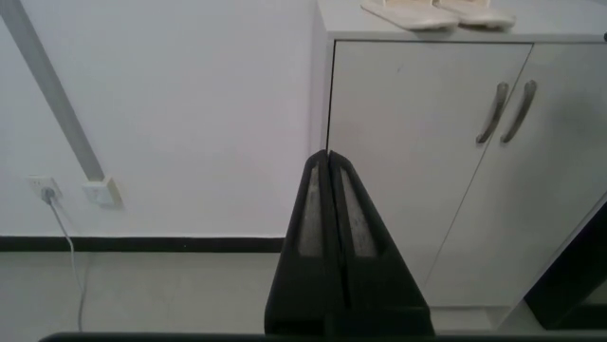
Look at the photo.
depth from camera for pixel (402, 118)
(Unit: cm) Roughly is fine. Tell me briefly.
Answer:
38 cm from the camera.
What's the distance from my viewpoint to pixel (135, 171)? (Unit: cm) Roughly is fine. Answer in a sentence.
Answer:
I'd estimate 71 cm.
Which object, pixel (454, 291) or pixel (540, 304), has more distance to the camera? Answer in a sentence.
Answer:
That would be pixel (540, 304).
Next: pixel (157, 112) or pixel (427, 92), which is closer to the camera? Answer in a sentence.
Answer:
That's pixel (427, 92).
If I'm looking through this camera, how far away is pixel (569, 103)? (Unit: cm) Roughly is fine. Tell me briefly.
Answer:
38 cm from the camera.
